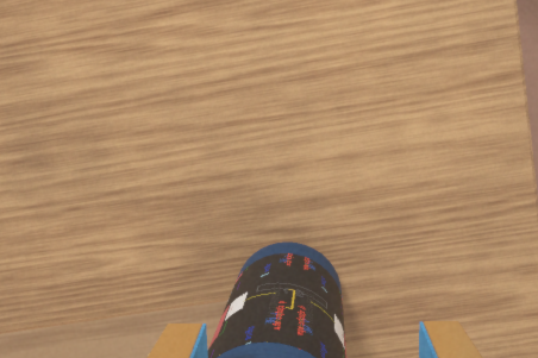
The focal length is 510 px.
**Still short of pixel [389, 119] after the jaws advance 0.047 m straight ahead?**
yes

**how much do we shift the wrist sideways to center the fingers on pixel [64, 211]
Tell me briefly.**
For pixel [64, 211]: 0.120 m left.

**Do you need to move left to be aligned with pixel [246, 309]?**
yes

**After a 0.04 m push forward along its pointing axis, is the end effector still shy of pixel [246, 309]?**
yes

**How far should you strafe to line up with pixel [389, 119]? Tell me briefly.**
About 0.036 m right, I think.

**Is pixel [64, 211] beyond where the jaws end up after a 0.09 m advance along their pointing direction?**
yes

